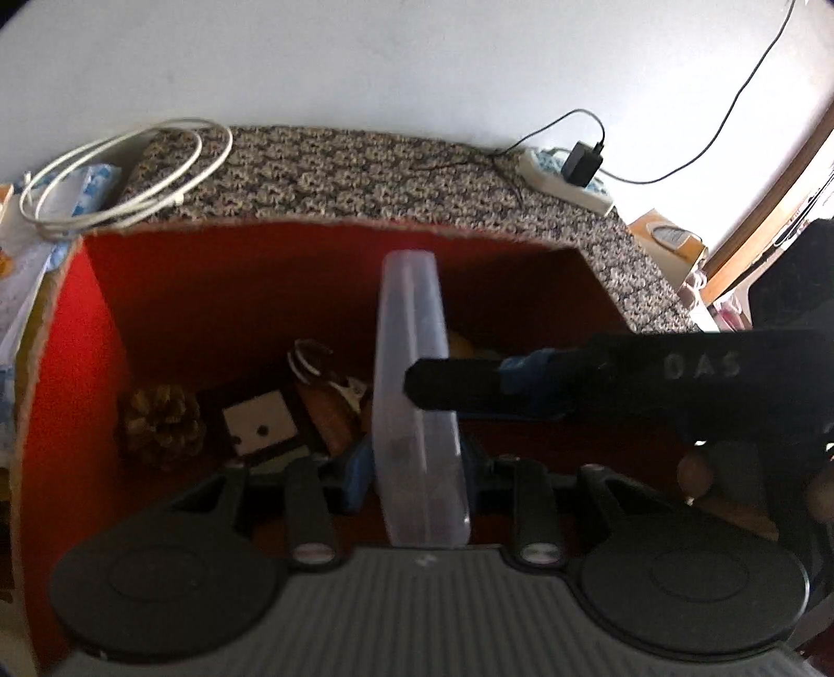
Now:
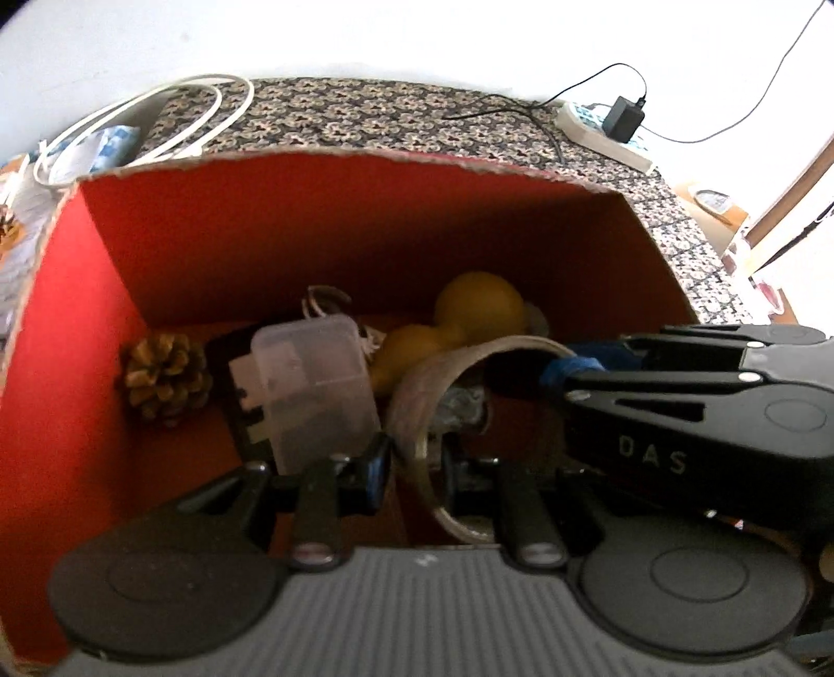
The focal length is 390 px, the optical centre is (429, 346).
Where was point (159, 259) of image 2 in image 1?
[155, 312]
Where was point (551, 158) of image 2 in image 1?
[512, 205]
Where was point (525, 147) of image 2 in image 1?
[487, 195]
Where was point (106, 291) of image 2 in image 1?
[105, 341]
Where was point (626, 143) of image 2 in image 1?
[584, 187]
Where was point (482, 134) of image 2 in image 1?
[447, 183]
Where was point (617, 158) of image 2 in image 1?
[575, 201]
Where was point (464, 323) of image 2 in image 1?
hidden
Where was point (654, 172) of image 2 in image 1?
[612, 213]
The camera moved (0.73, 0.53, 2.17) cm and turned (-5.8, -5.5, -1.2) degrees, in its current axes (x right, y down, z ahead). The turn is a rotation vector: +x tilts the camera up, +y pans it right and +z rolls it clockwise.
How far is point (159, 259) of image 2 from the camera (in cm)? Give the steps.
In image 1: (155, 312)
Lens distortion: too large to triangulate
Depth by eye ≈ 15.9 cm
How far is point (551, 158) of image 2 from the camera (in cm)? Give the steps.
In image 1: (512, 205)
Lens distortion: too large to triangulate
Depth by eye ≈ 43.5 cm
